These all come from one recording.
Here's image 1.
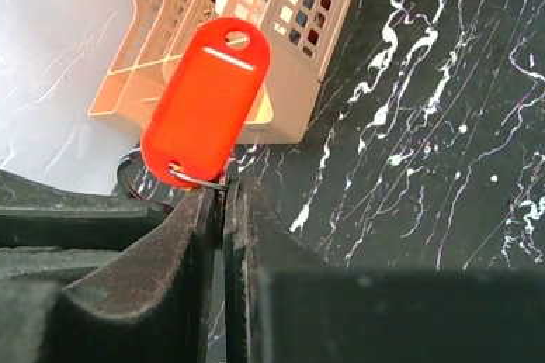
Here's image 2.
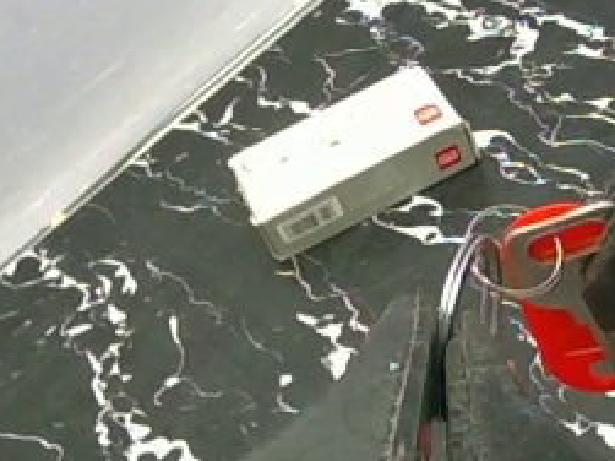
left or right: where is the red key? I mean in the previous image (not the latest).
left

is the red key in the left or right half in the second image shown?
right

